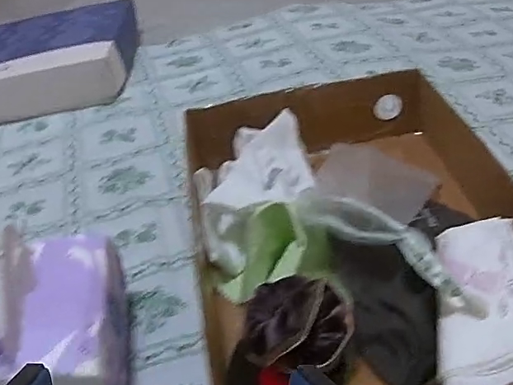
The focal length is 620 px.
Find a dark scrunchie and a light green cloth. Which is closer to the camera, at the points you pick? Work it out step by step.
Dark scrunchie: pixel (296, 320), depth ≈ 34.1 cm
Light green cloth: pixel (271, 250), depth ≈ 41.4 cm
Compare the depths: 34.1 < 41.4
Closer: dark scrunchie
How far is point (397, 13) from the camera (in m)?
0.82
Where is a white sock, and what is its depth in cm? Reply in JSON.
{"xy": [267, 163], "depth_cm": 48.5}
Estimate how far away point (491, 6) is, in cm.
81.2
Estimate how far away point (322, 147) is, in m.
0.55
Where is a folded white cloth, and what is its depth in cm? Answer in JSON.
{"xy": [497, 312], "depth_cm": 30.1}
